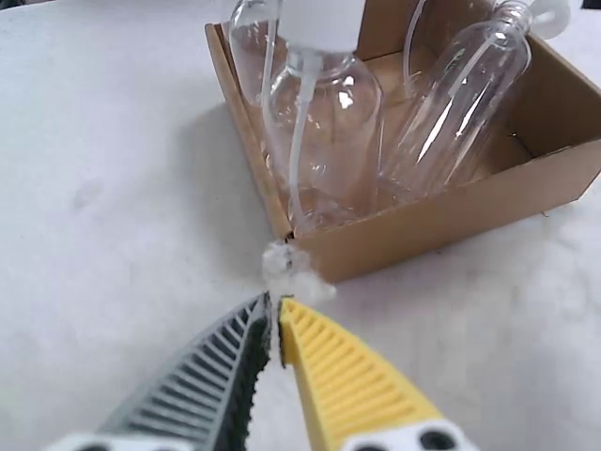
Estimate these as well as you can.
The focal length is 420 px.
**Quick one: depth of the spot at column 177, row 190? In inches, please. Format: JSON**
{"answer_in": 9.6}

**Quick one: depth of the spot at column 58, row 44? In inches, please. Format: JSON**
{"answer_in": 13.6}

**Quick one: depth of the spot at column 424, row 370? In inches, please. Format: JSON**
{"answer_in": 6.9}

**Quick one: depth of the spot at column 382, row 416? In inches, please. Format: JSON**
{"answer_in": 3.3}

